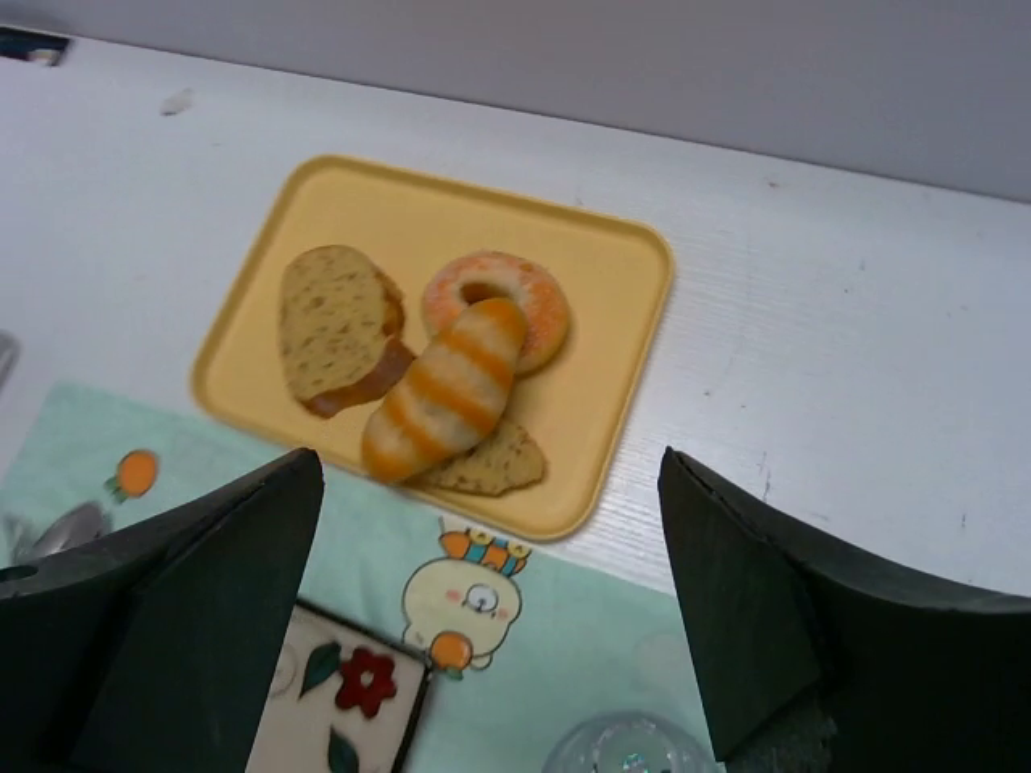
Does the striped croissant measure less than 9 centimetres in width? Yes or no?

yes

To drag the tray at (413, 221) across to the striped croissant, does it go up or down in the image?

down

